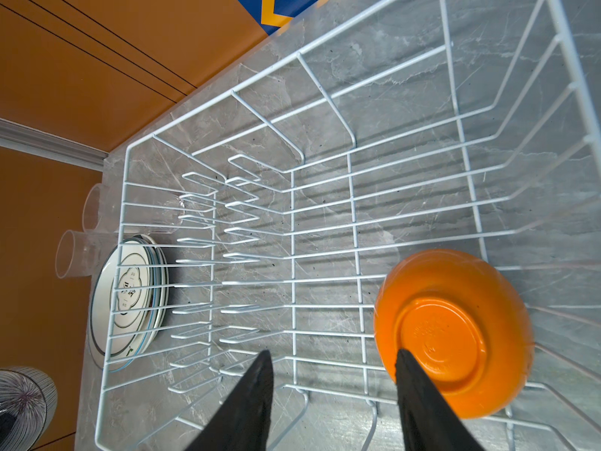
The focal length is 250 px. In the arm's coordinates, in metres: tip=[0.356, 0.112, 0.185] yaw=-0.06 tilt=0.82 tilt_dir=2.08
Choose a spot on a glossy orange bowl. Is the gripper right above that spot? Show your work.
Glossy orange bowl: pixel (454, 332)
Where the gripper would land: (398, 321)
Offset right in the image ≈ 0.035 m
Offset up in the image ≈ -0.003 m
Image right, in the arm's axes = (cos(yaw), sin(yaw)) = (cos(-0.06), sin(-0.06)) = (0.998, -0.060)
Image up, in the arm's axes = (-sin(yaw), cos(yaw)) = (0.060, 0.998)
Move = offset right · image right + offset up · image up = 0.035 · (0.998, -0.060) + (-0.003) · (0.060, 0.998) = (0.035, -0.005) m
Target = tip + move = (0.356, 0.112) + (0.035, -0.005) = (0.391, 0.107) m
Distance to move = √(0.035² + (-0.005)²) = 0.035 m
Lined up (within 0.02 m)? 0.035 ≥ 0.02, so no
